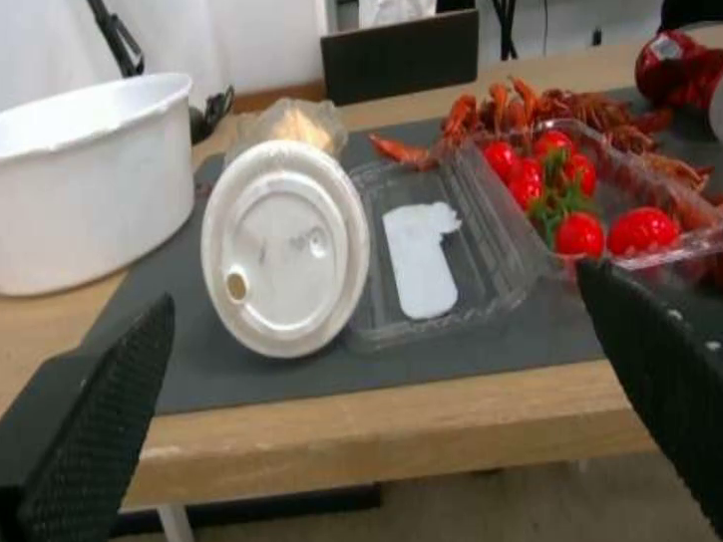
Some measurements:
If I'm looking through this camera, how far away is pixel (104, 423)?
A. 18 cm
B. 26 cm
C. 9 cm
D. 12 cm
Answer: C
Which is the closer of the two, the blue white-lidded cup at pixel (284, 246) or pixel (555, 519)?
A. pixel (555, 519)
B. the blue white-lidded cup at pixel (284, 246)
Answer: B
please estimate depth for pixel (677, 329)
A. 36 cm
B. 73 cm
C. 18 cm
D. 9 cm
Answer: D
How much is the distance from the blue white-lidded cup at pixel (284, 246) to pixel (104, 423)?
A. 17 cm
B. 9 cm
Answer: A
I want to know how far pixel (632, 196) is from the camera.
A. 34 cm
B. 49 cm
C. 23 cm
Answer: A
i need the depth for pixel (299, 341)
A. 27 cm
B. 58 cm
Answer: A
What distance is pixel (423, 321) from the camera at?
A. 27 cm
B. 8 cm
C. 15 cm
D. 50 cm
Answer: A
